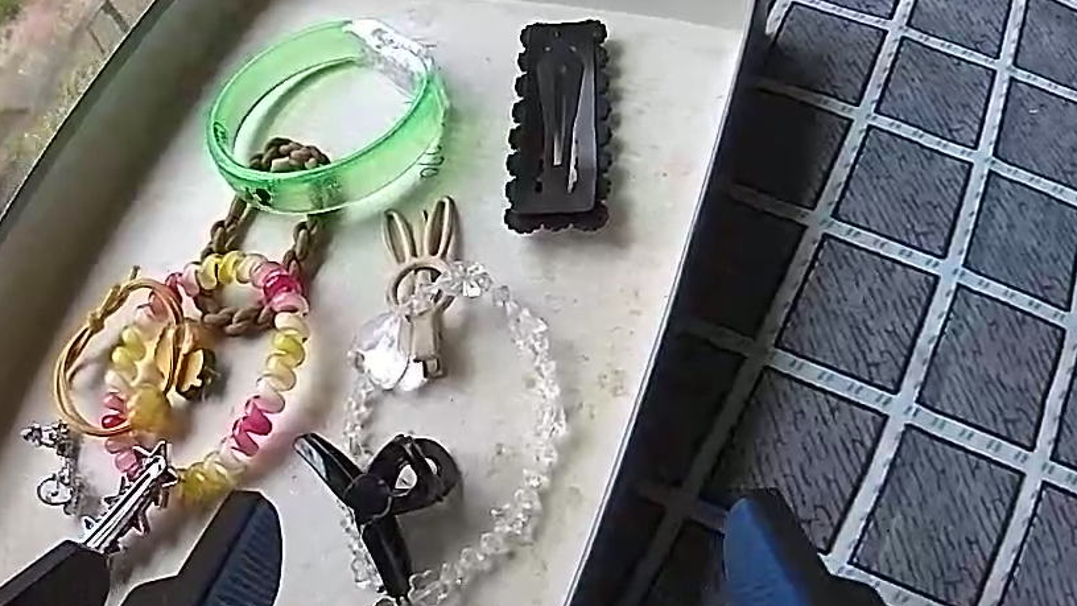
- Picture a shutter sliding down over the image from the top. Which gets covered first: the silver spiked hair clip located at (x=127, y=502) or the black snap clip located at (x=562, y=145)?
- the black snap clip
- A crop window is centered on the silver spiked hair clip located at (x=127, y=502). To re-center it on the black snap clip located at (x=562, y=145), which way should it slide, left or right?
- right
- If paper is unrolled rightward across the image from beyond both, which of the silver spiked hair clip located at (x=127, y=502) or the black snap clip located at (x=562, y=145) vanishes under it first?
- the silver spiked hair clip
